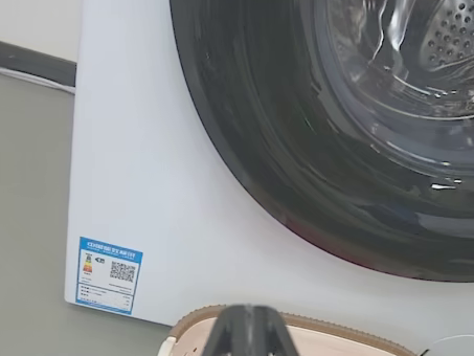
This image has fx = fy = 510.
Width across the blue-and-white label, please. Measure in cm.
6.4

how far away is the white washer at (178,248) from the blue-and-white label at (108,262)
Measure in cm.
8.2

